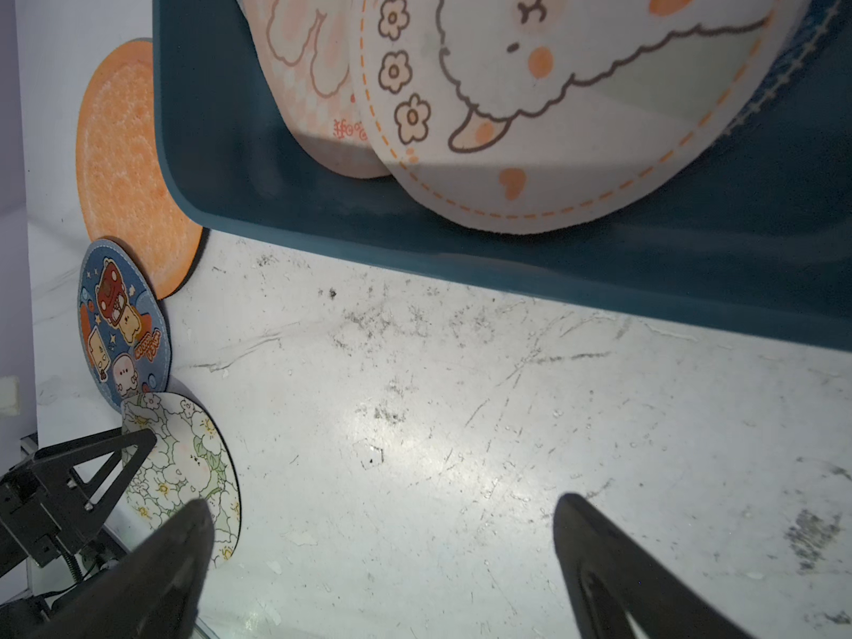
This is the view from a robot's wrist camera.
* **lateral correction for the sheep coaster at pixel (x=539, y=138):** Right
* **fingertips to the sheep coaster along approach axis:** 11.8 cm
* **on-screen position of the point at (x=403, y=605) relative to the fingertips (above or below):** Below
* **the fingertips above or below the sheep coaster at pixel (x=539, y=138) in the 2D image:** Below
